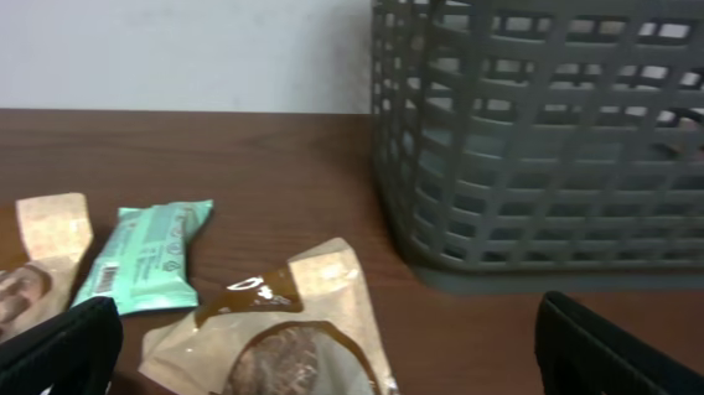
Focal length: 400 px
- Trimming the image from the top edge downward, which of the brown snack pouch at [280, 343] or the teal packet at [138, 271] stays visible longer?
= the brown snack pouch
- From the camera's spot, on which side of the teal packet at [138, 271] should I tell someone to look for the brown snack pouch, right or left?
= right
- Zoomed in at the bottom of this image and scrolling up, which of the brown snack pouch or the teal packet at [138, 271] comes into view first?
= the brown snack pouch
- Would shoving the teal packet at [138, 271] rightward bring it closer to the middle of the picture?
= yes
